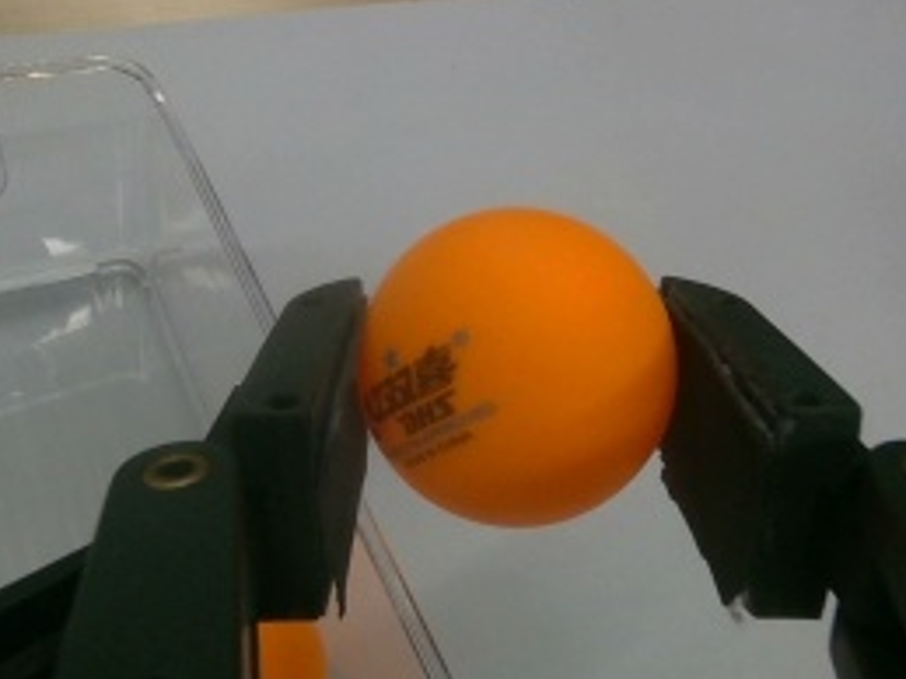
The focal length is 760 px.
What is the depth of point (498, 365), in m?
0.071
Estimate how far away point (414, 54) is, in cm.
33.9
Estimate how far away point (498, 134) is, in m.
0.321
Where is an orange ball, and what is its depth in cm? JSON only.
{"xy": [515, 348], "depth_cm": 7.0}
